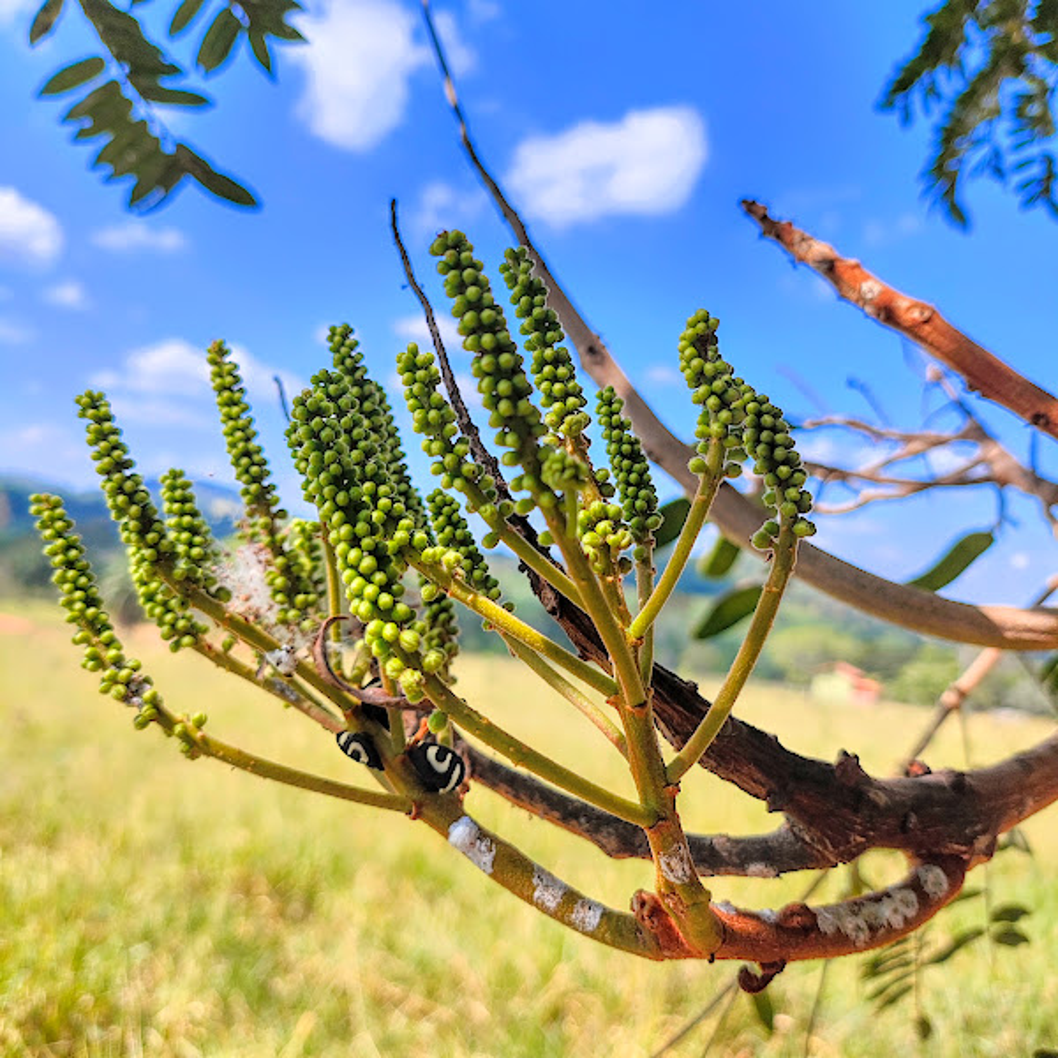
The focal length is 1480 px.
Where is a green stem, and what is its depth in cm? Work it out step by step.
Pixel: (741, 656)
Edges: (678, 782), (792, 526)
Size in the image = √((792 - 678)² + (782 - 526)²) = 280 px
Actual size ≈ 4.9 cm
Distance from the camera = focal length × actual size / size in the image = 1480 × 4.9 / 280 = 25.9 cm
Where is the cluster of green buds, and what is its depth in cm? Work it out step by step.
Pixel: (358, 519)
Edges: (316, 374), (411, 699)
Size in the image = √((411 - 316)² + (699 - 374)²) = 339 px
Actual size ≈ 5.8 cm
Distance from the camera = focal length × actual size / size in the image = 1480 × 5.8 / 339 = 25.3 cm
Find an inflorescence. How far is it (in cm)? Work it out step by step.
Pixel: (392, 506)
Edges: (59, 586), (778, 411)
Size in the image = √((778 - 59)² + (586 - 411)²) = 740 px
Actual size ≈ 12.8 cm
Distance from the camera = focal length × actual size / size in the image = 1480 × 12.8 / 740 = 25.6 cm
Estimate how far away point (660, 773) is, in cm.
26.1
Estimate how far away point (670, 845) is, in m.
0.27
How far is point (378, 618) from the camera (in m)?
0.25
